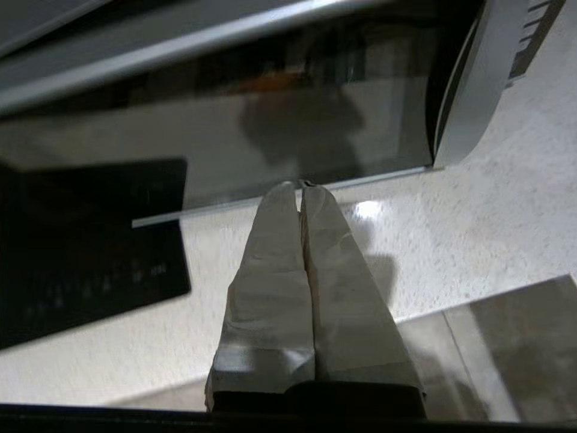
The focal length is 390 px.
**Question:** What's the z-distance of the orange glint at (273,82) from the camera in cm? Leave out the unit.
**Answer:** 25.8

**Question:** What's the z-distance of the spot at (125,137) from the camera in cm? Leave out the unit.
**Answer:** 29.5

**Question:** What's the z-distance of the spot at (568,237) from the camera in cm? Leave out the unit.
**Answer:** 41.2

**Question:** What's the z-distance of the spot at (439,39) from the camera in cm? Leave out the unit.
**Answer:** 24.3

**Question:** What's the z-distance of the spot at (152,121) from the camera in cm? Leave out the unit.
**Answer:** 27.9

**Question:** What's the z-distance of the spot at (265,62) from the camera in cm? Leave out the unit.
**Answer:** 23.8

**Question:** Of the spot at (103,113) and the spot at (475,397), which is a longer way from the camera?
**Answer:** spot at (475,397)

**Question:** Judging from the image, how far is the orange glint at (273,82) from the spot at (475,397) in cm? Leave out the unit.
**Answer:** 36.0

